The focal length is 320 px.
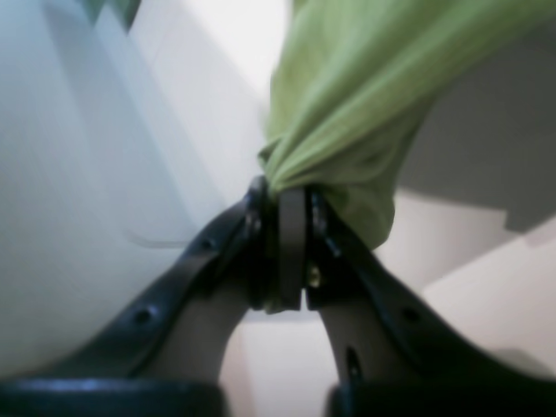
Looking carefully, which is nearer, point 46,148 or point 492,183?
point 492,183

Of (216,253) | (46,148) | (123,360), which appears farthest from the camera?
(46,148)

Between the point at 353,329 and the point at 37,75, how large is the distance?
515 millimetres

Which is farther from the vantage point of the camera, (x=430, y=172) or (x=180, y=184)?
(x=180, y=184)

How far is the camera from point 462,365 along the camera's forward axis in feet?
0.167

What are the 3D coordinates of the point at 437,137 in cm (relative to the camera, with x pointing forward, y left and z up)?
(23.3, -11.9, 5.3)

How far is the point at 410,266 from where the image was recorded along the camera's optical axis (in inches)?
9.47

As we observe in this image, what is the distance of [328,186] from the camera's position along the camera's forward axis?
4.51 inches

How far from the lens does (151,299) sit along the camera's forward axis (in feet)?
0.216

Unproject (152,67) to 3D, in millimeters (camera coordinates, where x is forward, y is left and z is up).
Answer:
(556, 221, 248)

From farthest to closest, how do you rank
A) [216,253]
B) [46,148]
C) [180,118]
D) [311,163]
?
[180,118] → [46,148] → [311,163] → [216,253]

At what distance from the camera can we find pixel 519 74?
0.200 metres

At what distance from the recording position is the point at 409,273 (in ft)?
0.790

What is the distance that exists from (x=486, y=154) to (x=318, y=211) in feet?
0.568

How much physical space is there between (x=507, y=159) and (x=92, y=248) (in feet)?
1.148

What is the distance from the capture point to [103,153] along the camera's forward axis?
399 mm

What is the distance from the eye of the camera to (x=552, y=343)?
0.592 ft

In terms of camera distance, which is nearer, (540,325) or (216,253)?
(216,253)

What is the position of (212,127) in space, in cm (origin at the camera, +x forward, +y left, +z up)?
(42.8, 8.9, 10.9)

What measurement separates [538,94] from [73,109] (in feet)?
1.603

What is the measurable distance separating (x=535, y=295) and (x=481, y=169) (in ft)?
0.280

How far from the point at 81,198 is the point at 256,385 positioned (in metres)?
0.274

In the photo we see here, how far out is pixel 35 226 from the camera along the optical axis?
0.284 m
